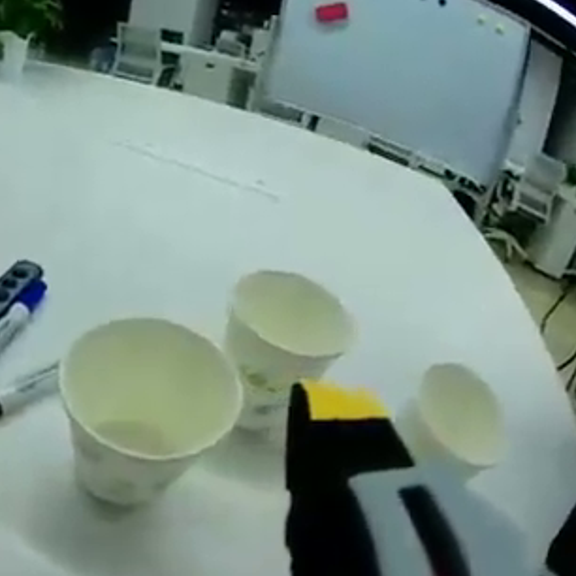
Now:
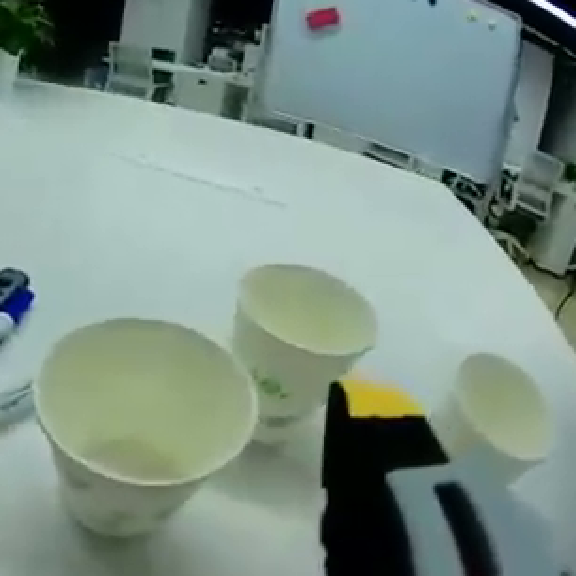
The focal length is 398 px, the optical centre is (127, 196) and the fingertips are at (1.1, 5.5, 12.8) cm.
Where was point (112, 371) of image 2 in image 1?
[121, 363]
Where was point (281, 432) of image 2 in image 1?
[265, 419]
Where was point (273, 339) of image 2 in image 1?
[261, 340]
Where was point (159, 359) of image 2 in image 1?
[161, 354]
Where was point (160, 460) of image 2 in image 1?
[161, 438]
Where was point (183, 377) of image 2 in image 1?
[182, 369]
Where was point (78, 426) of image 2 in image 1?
[93, 408]
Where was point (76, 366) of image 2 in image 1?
[92, 359]
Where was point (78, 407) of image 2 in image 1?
[93, 392]
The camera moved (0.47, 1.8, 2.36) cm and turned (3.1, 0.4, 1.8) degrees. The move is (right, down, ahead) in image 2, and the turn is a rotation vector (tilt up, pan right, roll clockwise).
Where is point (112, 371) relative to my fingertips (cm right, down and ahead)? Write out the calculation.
In image 1: (121, 363)
Lens distortion: large, but it has little effect on this depth
Without the rotation = (121, 363) rotated by (-3.1, -0.4, -1.8) degrees = (124, 389)
Parallax in y = 389 - 371 = 18 px
Pixels from centre = 389 - 196 = 193 px
Depth = (focal length * move down - pixels from centre * move ahead) / parallax = (398 * 1.8 - 193 * 2.36) / 18 = (716.4 - 455.48) / 18 = 260.92 / 18 = 14.5 cm
Right of the camera ≈ -0.6 cm
Down from the camera ≈ 6.9 cm
Offset = (right, down, depth) - fingertips = (-0.6, 6.9, 14.5) - (1.1, 5.5, 12.8) = (-1.7, 1.4, 1.7) cm
Would the fingertips close on that exact spot? no
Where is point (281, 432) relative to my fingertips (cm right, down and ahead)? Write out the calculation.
In image 1: (265, 419)
Lens distortion: too large to triangulate
Depth by eye ≈ 17.0 cm
Right of the camera ≈ 8.0 cm
Down from the camera ≈ 12.3 cm
Offset = (right, down, depth) - fingertips = (8.0, 12.3, 17.0) - (1.1, 5.5, 12.8) = (6.9, 6.8, 4.2) cm
Would the fingertips close on that exact spot? no
